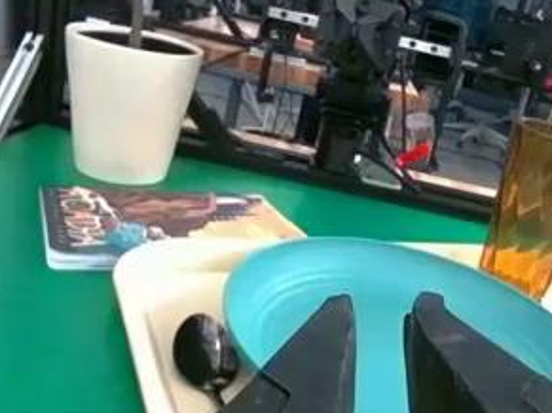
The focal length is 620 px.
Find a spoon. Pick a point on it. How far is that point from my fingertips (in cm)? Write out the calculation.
Where the fingertips would meet: pixel (394, 327), depth ≈ 10.9 cm
Spoon: pixel (205, 353), depth ≈ 35.2 cm
Ahead = object depth - fingertip depth = 35.2 - 10.9 = 24.3 cm
Right of the fingertips ≈ -8.4 cm
Down from the fingertips ≈ 5.6 cm
Straight-line distance = √(ahead² + right² + down²) = √(24.3² + (-8.4)² + 5.6²) = 26.3 cm
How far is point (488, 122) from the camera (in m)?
4.10
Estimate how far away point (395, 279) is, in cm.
50.8
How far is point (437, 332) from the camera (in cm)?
9.0
